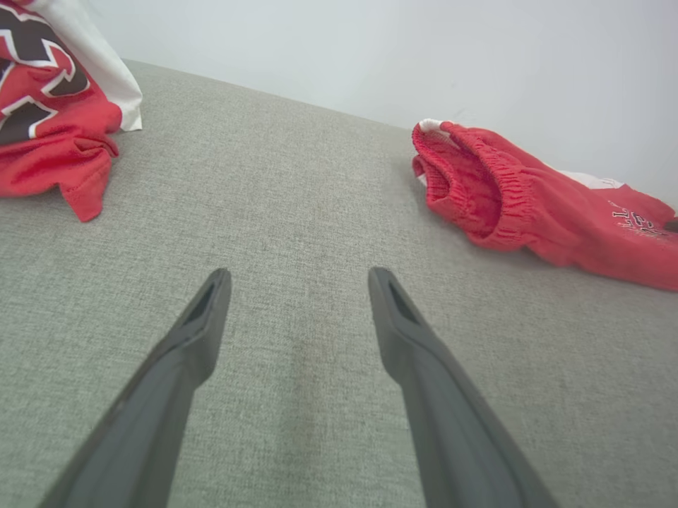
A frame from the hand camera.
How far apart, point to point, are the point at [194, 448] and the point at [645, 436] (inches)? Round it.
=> approx. 9 in
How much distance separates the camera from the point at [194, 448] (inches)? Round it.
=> approx. 5 in
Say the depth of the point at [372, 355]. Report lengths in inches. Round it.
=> approx. 7 in
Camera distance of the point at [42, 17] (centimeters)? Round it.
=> approx. 16 cm
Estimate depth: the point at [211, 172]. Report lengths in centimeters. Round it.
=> approx. 22 cm
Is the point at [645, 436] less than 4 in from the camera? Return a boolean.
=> false
